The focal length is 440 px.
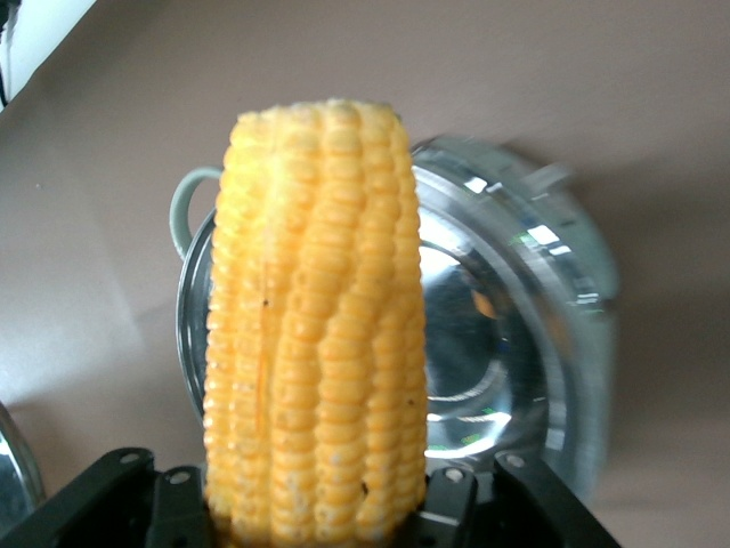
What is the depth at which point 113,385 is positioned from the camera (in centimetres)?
55.9

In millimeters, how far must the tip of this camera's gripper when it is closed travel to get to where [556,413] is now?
96

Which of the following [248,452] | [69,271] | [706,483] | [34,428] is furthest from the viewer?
[34,428]

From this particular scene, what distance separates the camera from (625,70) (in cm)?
24.7

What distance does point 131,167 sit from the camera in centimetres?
45.5

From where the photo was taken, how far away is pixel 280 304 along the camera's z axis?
0.084 metres

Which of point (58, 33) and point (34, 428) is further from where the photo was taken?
point (34, 428)

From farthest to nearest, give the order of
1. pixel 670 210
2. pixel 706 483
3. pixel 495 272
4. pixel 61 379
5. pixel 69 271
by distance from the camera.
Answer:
pixel 61 379, pixel 69 271, pixel 706 483, pixel 670 210, pixel 495 272

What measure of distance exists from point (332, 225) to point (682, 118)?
9.86 inches

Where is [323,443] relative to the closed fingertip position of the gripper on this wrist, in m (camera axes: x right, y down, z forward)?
(0.002, -0.028, -0.080)

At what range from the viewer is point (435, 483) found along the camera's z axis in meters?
0.107

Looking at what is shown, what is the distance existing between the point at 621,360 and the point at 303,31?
1.065 feet

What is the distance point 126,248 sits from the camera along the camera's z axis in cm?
48.8

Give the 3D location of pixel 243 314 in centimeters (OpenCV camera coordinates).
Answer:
(-2.4, 0.8, 8.6)

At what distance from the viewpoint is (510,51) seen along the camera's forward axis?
0.272 meters

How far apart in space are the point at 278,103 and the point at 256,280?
0.309 meters

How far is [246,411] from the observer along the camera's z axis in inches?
3.36

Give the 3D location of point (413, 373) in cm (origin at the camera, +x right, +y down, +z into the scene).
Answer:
(0.9, 2.0, 9.0)

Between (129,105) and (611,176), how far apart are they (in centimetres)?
43.7

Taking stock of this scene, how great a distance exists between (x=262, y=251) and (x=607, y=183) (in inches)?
9.75

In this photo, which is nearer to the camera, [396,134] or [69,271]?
[396,134]

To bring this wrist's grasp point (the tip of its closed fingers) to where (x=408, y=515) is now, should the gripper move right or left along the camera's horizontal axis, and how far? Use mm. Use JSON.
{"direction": "right", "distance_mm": 20}

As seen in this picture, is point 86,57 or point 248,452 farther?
point 86,57

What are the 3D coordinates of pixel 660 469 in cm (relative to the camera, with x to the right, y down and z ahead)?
(19.2, 12.7, 28.6)

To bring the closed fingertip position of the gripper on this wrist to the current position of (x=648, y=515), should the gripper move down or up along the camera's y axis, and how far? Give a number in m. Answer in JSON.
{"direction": "down", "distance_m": 0.103}

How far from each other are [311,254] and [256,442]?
38 millimetres

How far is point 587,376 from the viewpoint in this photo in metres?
0.182
